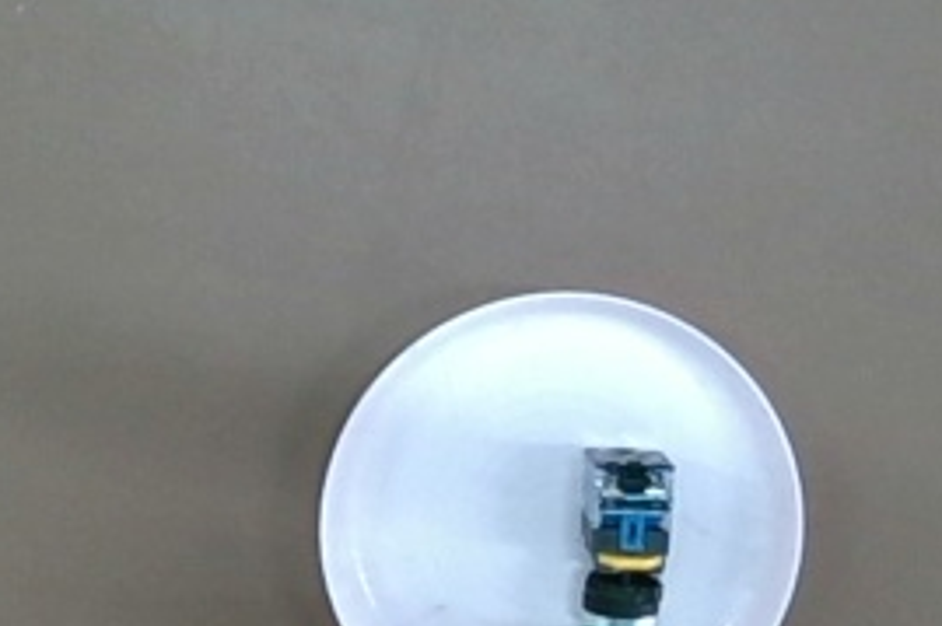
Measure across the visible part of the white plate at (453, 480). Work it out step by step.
Real size ≈ 18.5 cm
Edges: (323, 528), (803, 528)
Size in pixels = 803 - 323 = 480 px
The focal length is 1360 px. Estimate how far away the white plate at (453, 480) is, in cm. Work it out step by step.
Distance = focal length * real size / size in pixels = 1360 * 18.5 / 480 = 52.4 cm
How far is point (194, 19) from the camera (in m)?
0.509
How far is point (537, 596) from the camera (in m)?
0.542
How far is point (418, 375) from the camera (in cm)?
52.3
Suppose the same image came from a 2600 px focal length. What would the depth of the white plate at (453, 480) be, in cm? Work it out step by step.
Distance = focal length * real size / size in pixels = 2600 * 18.5 / 480 = 100.2 cm
